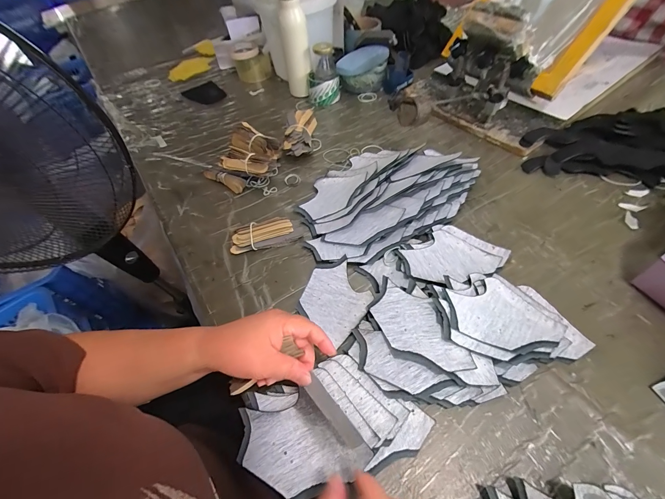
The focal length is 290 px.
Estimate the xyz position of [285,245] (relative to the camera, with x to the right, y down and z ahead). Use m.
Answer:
(-0.079, -0.006, 0.489)

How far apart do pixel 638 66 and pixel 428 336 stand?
34.01 inches

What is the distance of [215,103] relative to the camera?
2.597 ft

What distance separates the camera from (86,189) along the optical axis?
0.470 metres

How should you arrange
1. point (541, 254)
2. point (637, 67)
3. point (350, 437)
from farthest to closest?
point (637, 67) > point (541, 254) > point (350, 437)

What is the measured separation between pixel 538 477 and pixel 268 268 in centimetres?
40.5

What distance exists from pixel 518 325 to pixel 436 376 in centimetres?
12.5

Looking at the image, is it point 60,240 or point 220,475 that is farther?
point 60,240

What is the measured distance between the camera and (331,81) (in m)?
0.725

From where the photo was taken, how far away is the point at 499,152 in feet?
1.954

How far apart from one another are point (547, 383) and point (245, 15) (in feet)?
3.920

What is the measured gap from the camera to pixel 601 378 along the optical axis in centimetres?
33.5

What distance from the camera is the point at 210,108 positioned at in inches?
30.15

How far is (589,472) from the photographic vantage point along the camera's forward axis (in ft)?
0.947

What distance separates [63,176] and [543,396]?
2.349 ft

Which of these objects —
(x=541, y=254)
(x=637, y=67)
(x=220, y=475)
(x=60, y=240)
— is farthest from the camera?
(x=637, y=67)

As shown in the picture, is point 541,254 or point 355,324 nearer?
point 355,324

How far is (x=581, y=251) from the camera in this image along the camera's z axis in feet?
1.432

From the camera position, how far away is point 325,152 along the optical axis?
645 mm

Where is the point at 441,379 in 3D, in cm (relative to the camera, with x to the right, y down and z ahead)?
(12.4, 14.9, 33.1)

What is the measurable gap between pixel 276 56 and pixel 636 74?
921mm

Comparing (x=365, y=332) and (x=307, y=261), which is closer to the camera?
(x=365, y=332)

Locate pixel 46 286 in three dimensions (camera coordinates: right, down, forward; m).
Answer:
(-0.701, 0.090, 0.712)
